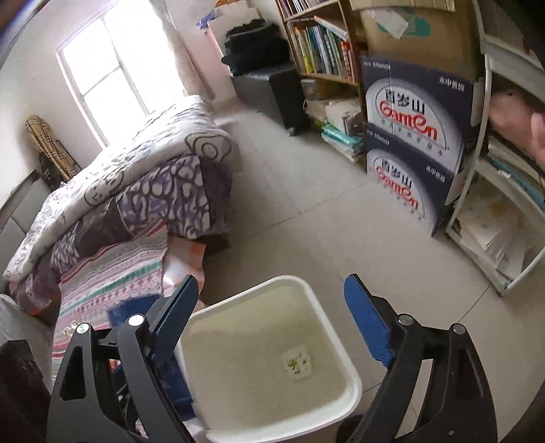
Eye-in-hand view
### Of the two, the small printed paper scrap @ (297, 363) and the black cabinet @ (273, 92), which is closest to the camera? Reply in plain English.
The small printed paper scrap.

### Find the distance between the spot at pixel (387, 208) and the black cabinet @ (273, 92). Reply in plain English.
Somewhere around 0.786 m.

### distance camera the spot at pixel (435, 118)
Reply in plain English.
Roughly 0.332 m.

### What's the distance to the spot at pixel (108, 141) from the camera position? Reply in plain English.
It's roughly 1.944 m from the lens.

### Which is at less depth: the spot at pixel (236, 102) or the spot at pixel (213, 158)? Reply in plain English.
That would be the spot at pixel (213, 158).

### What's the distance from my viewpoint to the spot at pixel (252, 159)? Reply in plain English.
Depth: 1.107 m.

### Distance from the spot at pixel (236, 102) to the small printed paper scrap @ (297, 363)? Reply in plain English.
That's roughly 2.497 m.

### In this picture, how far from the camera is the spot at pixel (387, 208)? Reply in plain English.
Its depth is about 0.644 m.

